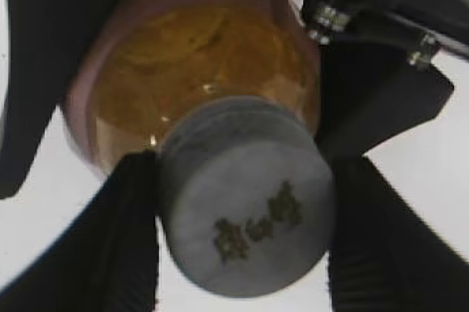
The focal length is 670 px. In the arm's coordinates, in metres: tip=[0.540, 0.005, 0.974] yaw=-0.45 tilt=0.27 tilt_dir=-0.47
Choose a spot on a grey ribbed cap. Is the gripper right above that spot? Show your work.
Grey ribbed cap: at (245, 212)
Where the gripper would land: (248, 209)
Offset right in the picture ≈ -0.005 m
Offset up in the picture ≈ 0.011 m
Picture right, in the arm's axes = (cos(yaw), sin(yaw)) = (cos(-0.45), sin(-0.45)) = (0.900, -0.435)
Picture up, in the arm's axes = (-sin(yaw), cos(yaw)) = (0.435, 0.900)
Move = offset right · picture right + offset up · picture up = -0.005 · (0.900, -0.435) + 0.011 · (0.435, 0.900) = (0.000, 0.012) m
New position = tip + move = (0.540, 0.005) + (0.000, 0.012) = (0.540, 0.017) m
Distance to move = √(0.000² + 0.012²) = 0.012 m
Lined up (within 0.02 m)? 0.012 < 0.02, so yes
